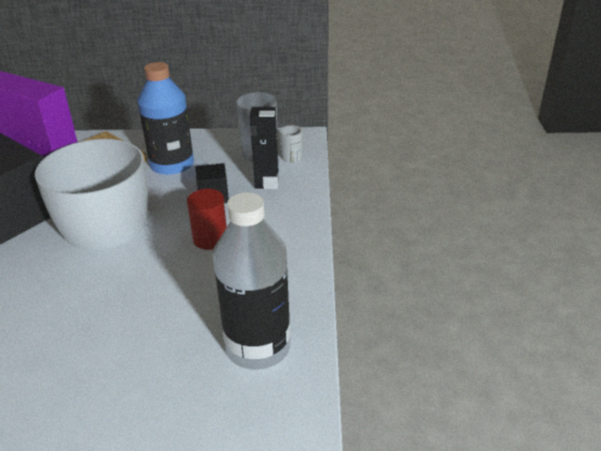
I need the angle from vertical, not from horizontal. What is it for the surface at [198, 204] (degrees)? 88 degrees
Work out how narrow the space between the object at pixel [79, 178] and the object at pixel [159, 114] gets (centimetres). 6.5 cm
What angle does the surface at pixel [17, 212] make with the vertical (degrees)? 0 degrees
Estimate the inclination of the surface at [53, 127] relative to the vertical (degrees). 0 degrees
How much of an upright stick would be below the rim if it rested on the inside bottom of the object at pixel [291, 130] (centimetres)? 3.7 cm
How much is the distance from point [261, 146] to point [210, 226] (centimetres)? 14.0 cm
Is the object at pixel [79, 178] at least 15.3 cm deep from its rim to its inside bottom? no
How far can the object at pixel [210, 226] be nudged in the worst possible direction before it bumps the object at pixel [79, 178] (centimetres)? 5.7 cm
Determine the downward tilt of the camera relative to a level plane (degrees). 37 degrees
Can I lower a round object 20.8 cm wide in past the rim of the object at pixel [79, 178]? no
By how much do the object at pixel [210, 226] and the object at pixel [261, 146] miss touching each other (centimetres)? 9.5 cm
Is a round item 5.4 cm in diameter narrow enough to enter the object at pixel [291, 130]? no
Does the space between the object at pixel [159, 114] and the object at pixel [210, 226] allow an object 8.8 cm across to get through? yes
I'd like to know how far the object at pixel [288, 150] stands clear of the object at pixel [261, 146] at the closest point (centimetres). 4.1 cm
